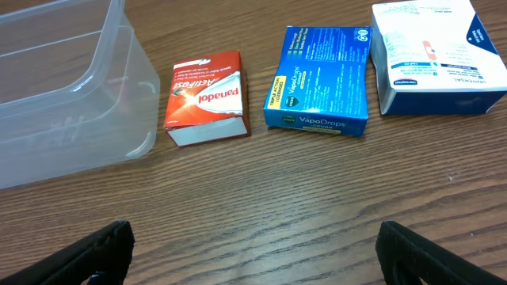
How far are the tips of the gripper jaws from the red Panadol box at column 205, row 100 in centimetres? Answer in JSON. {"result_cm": 15.4}
From the tips of the fingers, how far is it to the white box at column 436, row 55 in centimetres? Answer in JSON. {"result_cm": 20.4}
